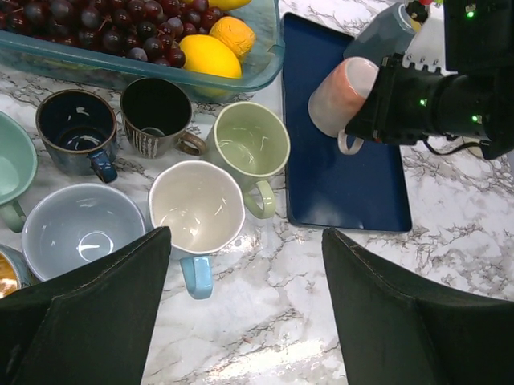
Of left or right, which half of the picture lacks the part of the dark blue tray at (338, 190)? left
Treating the image as a 2D array with row 0 at the bottom, is the green mug at (246, 142) in a higher-numbered row than the light blue faceted mug at (195, 200)? yes
If this photo were cropped to just its right half, would most of the dark blue tray at (338, 190) survive the crop? yes
Camera's-eye view: which sideways move, right or left, would risk hitting the light blue faceted mug at (195, 200)? left
If both were identical tools, which would look larger to this wrist camera, the green mug at (246, 142) or the blue handle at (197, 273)? the blue handle
